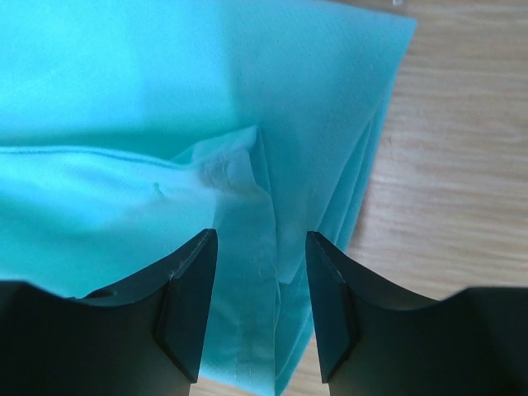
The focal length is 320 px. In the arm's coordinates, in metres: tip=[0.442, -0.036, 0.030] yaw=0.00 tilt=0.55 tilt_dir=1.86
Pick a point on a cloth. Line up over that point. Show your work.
Cloth: at (162, 120)
Spot straight below the gripper: (260, 234)
Error right in the picture: about -0.049 m
Error up in the picture: about 0.050 m
Picture right, in the arm's axes = (cos(yaw), sin(yaw)) = (cos(0.00), sin(0.00)) = (1.000, 0.000)
Picture up, in the arm's axes = (-sin(yaw), cos(yaw)) = (0.000, 1.000)
Move = error right * picture right + error up * picture up = -0.049 * (1.000, 0.000) + 0.050 * (0.000, 1.000) = (-0.049, 0.050) m
Goal = tip + move = (0.442, -0.036) + (-0.049, 0.050) = (0.393, 0.014) m
Distance to move = sqrt((-0.049)^2 + 0.050^2) = 0.070 m
Already lined up (within 0.02 m)? 0.070 >= 0.02, so no
